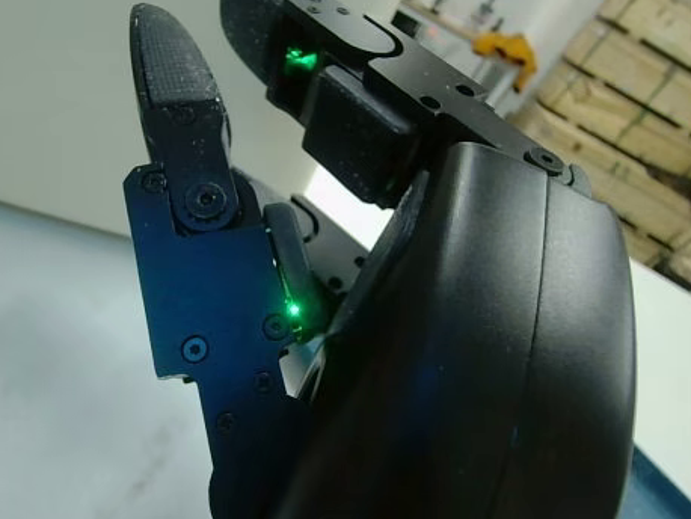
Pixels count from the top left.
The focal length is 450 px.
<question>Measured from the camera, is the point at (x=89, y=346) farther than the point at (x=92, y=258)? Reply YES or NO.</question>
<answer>NO</answer>
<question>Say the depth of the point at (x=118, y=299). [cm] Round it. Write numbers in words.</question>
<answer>Twenty-seven centimetres</answer>
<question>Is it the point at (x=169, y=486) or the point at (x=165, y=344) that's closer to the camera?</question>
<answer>The point at (x=165, y=344)</answer>
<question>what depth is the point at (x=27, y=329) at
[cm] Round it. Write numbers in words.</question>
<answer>Twenty-three centimetres</answer>
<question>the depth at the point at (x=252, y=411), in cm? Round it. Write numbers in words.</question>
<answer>Seven centimetres</answer>
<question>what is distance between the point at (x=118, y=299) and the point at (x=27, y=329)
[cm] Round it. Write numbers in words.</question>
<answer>Five centimetres</answer>
